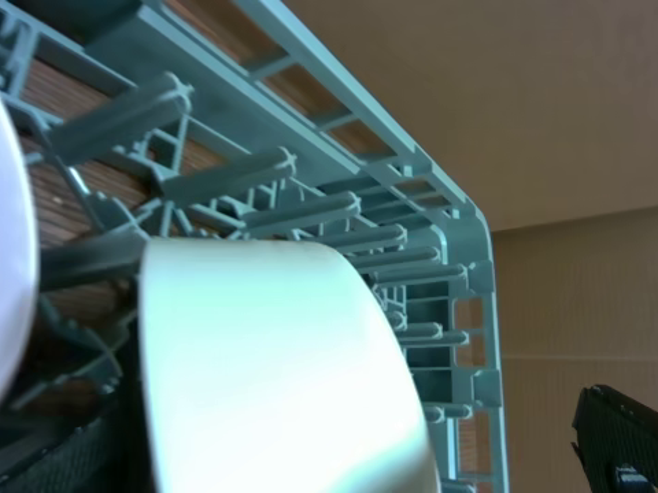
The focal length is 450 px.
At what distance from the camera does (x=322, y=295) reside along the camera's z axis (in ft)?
0.319

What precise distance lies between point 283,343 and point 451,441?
313 mm

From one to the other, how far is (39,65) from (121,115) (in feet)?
0.249

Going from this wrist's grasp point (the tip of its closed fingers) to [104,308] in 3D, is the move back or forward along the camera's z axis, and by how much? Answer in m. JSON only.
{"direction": "forward", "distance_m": 0.099}

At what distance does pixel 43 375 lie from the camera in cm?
16.5

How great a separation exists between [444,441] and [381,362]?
29.9cm

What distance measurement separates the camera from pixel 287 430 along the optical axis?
76 millimetres

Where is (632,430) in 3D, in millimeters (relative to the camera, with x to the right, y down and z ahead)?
(52, 32, 72)

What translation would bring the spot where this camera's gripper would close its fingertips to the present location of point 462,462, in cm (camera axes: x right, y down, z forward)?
(10.1, 14.1, 25.9)

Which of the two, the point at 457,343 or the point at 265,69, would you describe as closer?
the point at 265,69

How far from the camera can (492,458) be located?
33.7cm

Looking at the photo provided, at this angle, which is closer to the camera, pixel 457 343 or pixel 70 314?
pixel 70 314

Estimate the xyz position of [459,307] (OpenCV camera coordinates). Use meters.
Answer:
(0.119, 0.055, 0.394)

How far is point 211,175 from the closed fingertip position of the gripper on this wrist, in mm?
140

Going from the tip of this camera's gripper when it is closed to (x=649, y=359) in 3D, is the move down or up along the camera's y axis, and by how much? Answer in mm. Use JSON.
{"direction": "down", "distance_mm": 102}

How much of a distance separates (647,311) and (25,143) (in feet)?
2.044

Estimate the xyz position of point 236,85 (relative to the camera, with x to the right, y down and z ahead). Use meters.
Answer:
(-0.043, -0.076, 0.214)

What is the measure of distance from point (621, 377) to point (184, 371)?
60.0 centimetres

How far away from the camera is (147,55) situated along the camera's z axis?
19.8 centimetres

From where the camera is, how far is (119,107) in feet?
0.496

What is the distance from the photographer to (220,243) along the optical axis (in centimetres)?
10.6

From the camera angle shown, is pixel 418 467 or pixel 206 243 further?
pixel 206 243

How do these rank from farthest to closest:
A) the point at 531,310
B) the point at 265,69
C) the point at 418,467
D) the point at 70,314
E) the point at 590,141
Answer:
the point at 531,310 > the point at 590,141 > the point at 265,69 > the point at 70,314 > the point at 418,467

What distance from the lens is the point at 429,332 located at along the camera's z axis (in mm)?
328

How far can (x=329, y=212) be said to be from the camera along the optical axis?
0.225 meters

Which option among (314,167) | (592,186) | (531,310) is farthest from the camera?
(531,310)

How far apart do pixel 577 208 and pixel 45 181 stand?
0.544 metres
